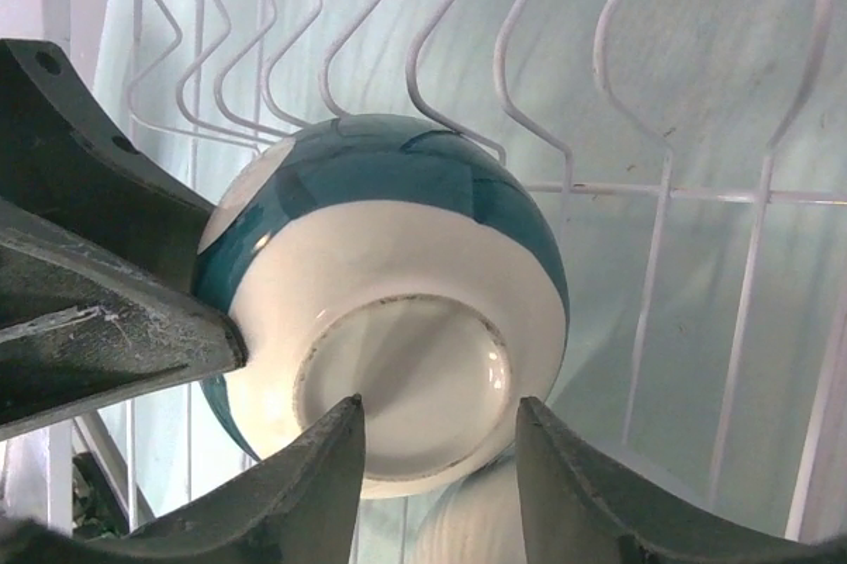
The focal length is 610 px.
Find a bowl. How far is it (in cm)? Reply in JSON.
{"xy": [379, 272], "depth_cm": 14.3}
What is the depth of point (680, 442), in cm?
20.5
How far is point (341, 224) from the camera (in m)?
0.14
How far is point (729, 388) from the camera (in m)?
0.19
